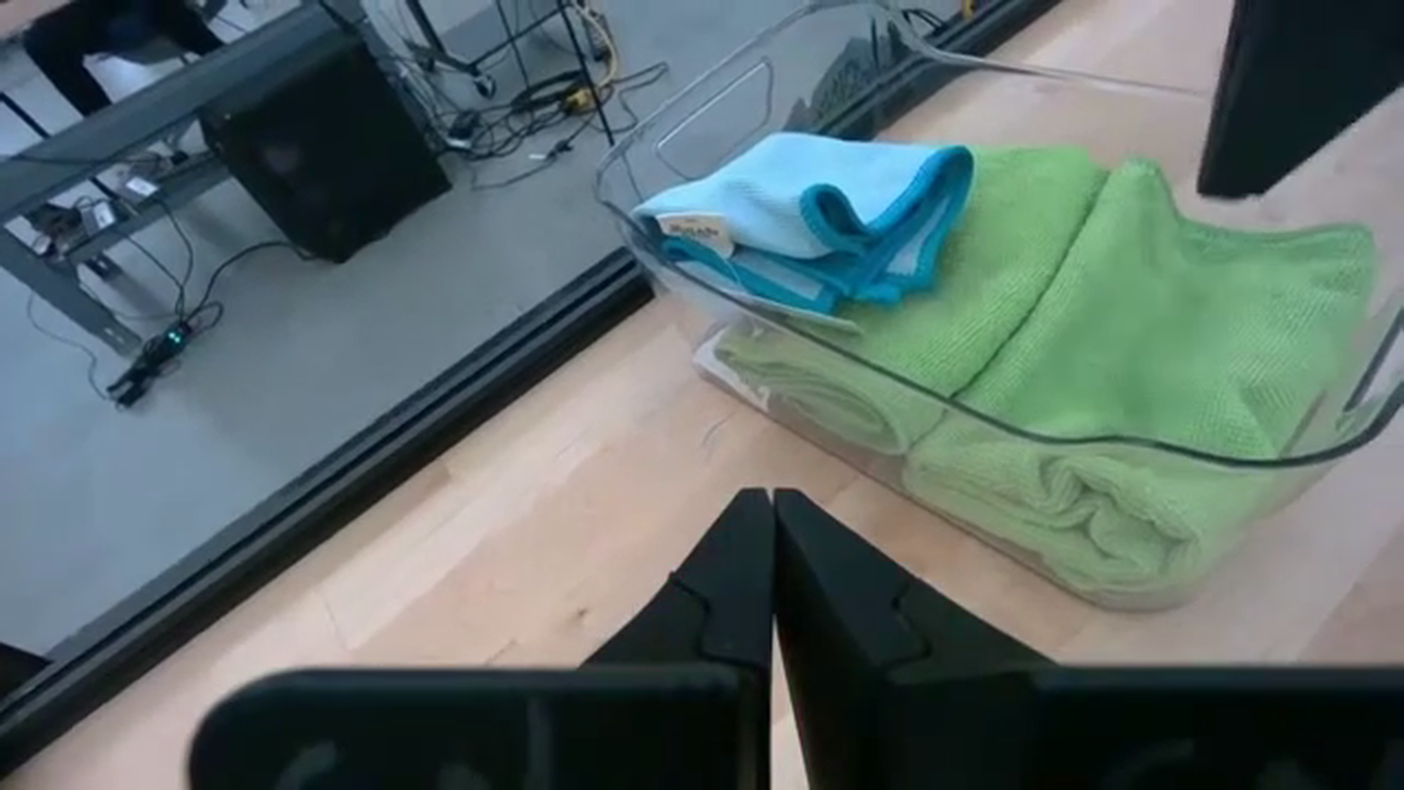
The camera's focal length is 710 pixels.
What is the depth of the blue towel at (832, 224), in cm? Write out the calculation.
Physical size ≈ 11.5 cm
Edges: (639, 207), (943, 234)
Apparent size = √((943 - 639)² + (234 - 207)²) = 305 px
Depth = focal length · physical size / apparent size = 710 · 11.5 / 305 = 26.8 cm
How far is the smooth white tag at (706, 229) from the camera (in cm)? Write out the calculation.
Physical size ≈ 2.6 cm
Edges: (667, 215), (731, 239)
Apparent size = √((731 - 667)² + (239 - 215)²) = 68 px
Depth = focal length · physical size / apparent size = 710 · 2.6 / 68 = 27.1 cm
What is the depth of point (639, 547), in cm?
29.4
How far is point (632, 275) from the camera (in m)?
0.379
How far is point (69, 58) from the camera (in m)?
2.011
